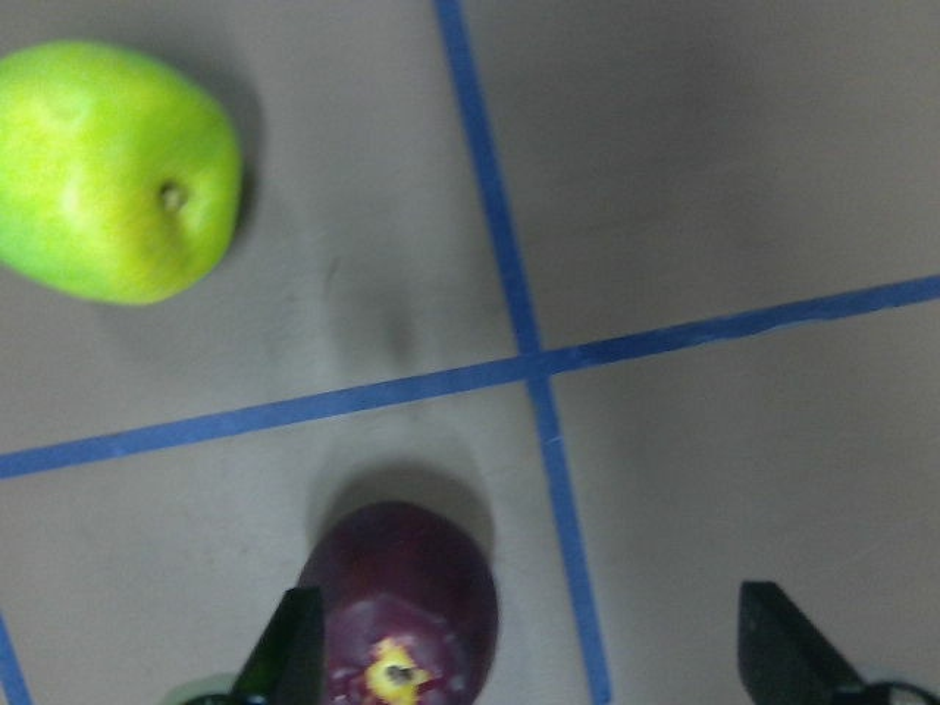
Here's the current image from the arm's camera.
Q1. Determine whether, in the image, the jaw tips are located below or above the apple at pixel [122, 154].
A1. Below.

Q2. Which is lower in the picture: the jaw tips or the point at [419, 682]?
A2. The point at [419, 682].

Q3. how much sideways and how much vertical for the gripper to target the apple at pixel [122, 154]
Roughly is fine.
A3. 4 inches to the left, then 4 inches up.

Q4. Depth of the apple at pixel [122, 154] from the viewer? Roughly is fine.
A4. 7 inches.

